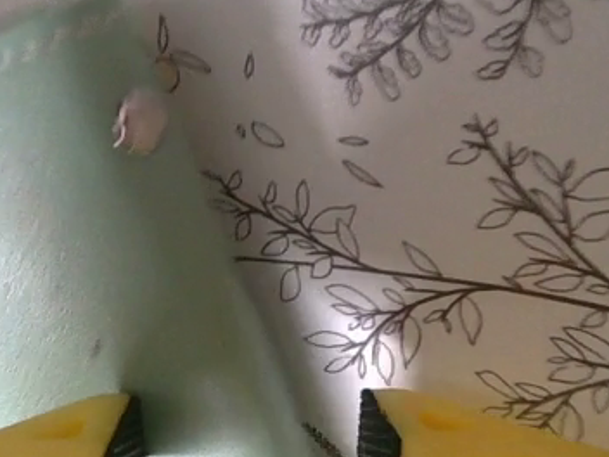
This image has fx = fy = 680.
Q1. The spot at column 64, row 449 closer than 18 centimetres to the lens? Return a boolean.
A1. true

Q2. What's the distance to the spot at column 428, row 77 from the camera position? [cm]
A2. 7.5 centimetres

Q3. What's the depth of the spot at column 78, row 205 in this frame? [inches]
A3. 3.3 inches

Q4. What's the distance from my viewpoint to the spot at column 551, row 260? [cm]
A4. 7.9 centimetres

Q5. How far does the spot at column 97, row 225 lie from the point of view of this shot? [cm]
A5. 8.6 centimetres

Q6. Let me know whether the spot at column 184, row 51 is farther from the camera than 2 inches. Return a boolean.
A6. true

